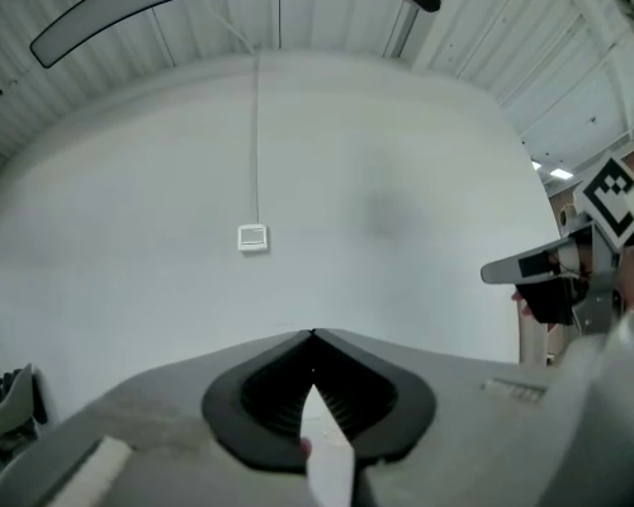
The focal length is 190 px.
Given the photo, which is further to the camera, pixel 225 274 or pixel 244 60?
pixel 244 60

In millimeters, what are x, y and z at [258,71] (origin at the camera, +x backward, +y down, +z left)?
(-693, -928, 293)

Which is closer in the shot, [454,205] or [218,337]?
[218,337]

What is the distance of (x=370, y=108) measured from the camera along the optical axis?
716 mm

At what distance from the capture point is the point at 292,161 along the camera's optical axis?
0.62 meters

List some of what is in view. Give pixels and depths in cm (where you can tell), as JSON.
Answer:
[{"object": "small white box", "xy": [254, 236], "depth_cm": 53.2}, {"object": "plain wall", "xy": [402, 193], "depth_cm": 65.4}, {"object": "long ceiling light", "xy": [142, 0]}]

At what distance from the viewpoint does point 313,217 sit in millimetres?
601

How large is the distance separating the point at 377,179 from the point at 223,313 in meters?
0.68

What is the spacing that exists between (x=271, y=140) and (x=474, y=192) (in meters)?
0.91

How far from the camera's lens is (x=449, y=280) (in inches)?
24.42

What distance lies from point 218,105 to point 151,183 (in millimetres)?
451

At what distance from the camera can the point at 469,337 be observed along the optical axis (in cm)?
59.5

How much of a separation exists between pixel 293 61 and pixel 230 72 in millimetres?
354

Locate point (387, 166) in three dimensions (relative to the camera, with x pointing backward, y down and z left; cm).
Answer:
(-66.7, -32.8, -27.5)

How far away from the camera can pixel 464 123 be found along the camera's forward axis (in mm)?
797

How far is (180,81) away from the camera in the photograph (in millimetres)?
639

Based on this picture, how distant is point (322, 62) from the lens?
0.75m
